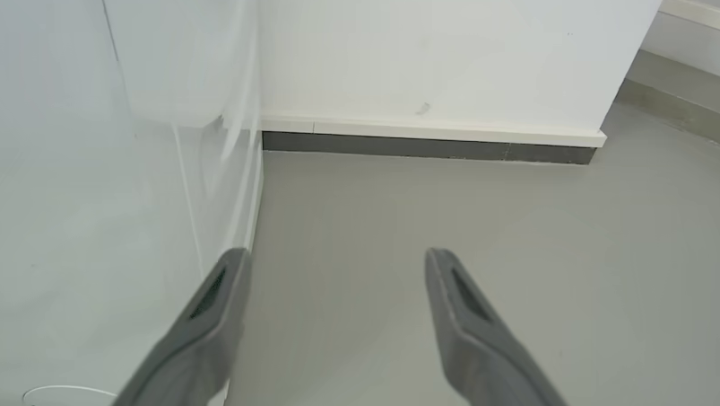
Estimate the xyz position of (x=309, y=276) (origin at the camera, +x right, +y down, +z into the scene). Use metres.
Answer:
(-0.078, 0.110, 0.661)

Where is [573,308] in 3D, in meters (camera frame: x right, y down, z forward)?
(0.311, 0.154, 0.658)

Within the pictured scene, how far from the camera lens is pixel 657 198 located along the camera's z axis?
89.9 cm

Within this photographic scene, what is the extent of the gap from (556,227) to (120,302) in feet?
2.369

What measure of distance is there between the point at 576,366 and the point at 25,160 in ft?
2.060

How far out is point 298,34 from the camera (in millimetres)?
778

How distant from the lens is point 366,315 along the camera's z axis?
0.614 meters

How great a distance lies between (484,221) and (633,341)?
287 millimetres

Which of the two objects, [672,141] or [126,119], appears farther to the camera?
[672,141]

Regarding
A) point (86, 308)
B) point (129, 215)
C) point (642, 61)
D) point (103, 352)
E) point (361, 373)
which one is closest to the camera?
point (129, 215)

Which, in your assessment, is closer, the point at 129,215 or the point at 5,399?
the point at 129,215

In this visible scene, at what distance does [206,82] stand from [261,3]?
455 mm

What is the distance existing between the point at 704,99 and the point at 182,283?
135.4 cm

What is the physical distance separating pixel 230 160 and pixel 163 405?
0.422 metres

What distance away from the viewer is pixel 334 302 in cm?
62.7

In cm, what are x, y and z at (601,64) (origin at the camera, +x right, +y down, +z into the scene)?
(42.8, -24.7, 83.4)

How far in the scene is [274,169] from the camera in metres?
0.859

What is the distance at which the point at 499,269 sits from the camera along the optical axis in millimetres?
707

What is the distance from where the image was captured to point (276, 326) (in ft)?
1.921

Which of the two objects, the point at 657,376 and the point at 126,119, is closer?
the point at 126,119

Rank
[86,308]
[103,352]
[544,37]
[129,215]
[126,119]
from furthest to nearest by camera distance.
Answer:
[544,37], [103,352], [86,308], [129,215], [126,119]

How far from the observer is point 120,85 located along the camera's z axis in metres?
0.190

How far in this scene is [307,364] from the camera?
21.49 inches
